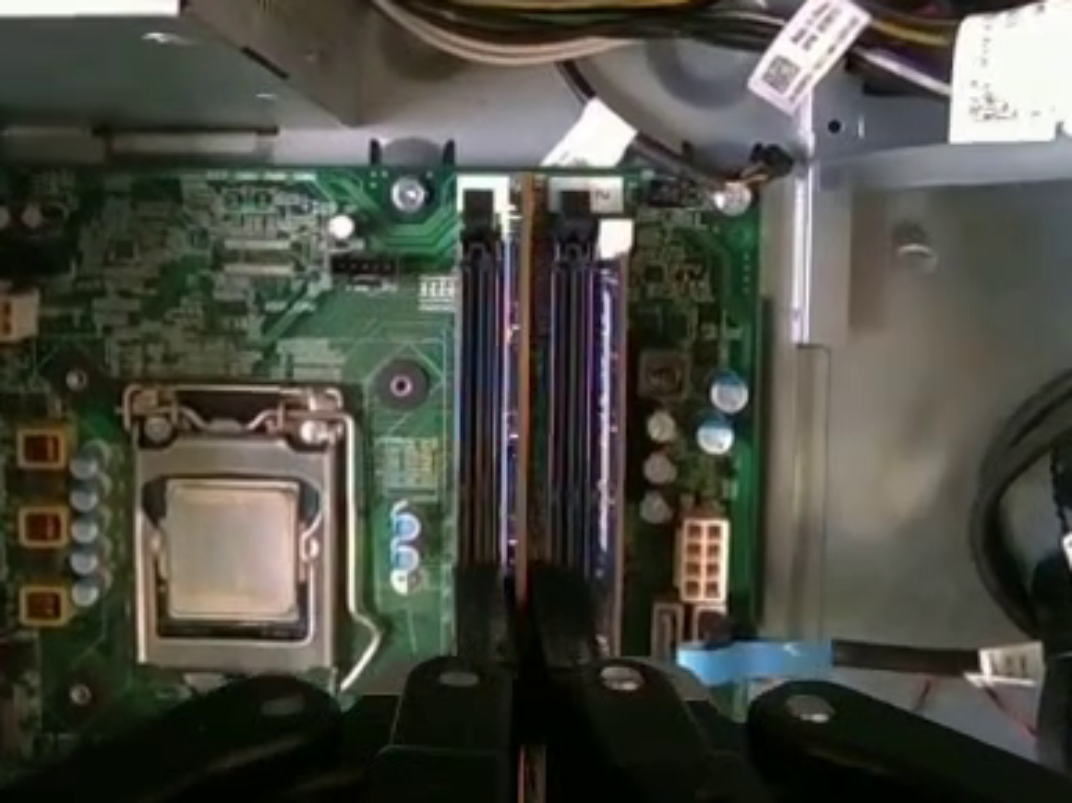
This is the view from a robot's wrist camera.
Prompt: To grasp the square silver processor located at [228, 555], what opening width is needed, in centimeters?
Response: 3.1 centimetres

